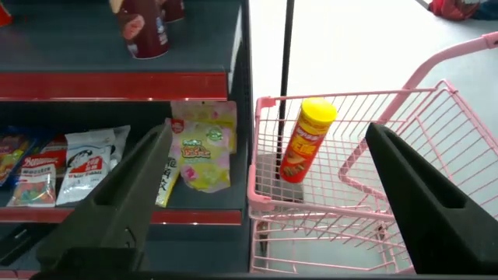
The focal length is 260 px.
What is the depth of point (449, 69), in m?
2.058
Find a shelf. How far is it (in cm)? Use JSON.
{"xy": [117, 84], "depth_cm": 37.5}
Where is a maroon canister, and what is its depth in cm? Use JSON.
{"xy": [144, 31], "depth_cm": 35.7}
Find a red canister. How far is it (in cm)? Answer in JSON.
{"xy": [306, 144], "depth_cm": 51.1}
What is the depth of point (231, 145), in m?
0.731
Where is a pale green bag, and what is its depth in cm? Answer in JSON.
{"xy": [204, 148], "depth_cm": 62.0}
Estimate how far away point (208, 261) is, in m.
0.951
